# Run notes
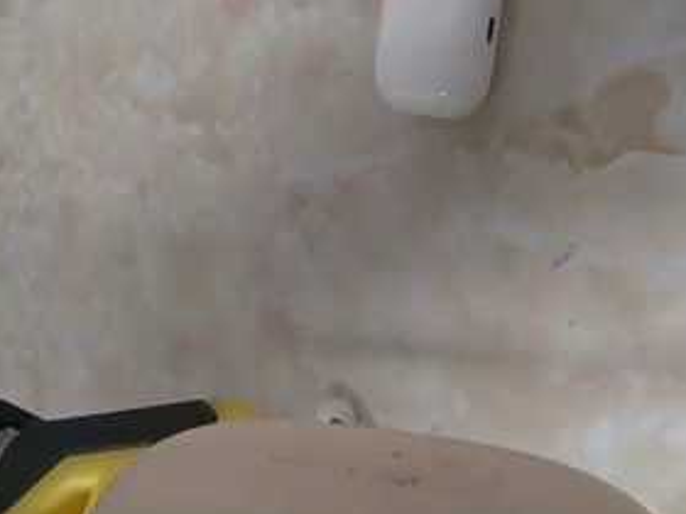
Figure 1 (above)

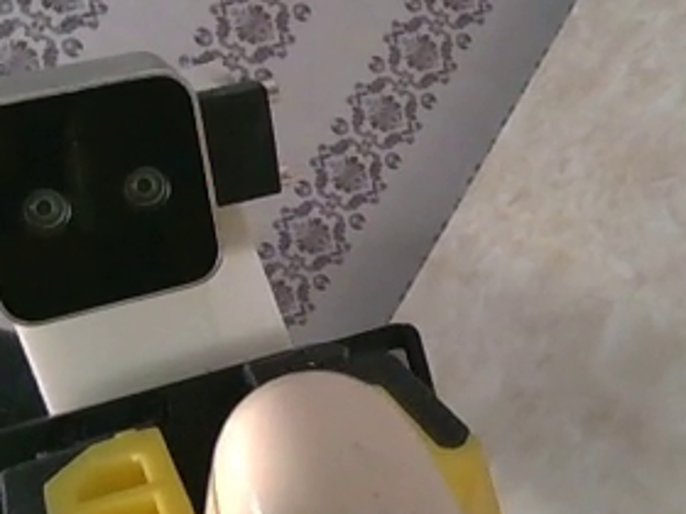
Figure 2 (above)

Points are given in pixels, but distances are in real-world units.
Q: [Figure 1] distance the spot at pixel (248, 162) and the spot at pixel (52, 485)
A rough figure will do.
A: 300 mm
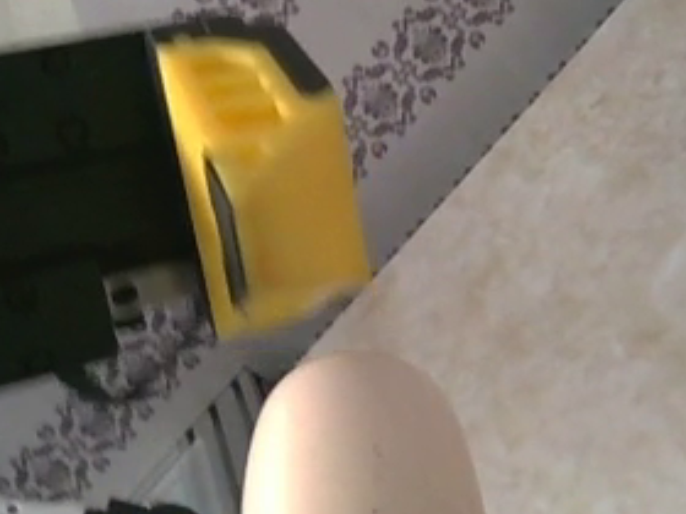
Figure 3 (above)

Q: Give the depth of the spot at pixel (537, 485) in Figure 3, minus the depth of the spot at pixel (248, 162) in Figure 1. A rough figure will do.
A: 85 mm
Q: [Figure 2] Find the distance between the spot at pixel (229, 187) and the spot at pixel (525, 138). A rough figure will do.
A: 577 mm
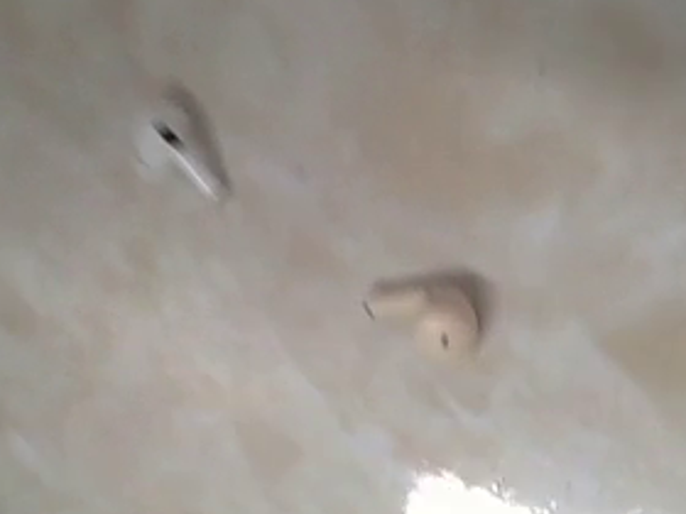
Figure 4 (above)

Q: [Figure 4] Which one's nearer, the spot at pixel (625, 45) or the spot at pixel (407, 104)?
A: the spot at pixel (625, 45)
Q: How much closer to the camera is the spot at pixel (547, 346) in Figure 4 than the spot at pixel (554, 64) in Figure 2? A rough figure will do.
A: 542 mm
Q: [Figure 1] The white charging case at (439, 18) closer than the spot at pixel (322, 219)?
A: yes
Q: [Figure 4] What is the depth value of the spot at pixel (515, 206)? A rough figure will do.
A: 216 mm
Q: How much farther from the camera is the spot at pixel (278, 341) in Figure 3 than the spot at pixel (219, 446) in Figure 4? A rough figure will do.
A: 558 mm
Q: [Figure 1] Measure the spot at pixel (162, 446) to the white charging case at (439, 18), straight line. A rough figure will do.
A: 245 mm
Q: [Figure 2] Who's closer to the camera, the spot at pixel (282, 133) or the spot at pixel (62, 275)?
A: the spot at pixel (62, 275)
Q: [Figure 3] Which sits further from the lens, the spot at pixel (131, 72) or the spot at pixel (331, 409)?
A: the spot at pixel (131, 72)
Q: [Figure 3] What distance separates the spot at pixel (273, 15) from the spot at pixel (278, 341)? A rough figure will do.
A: 274 mm
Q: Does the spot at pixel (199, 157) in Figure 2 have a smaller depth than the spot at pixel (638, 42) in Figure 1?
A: yes
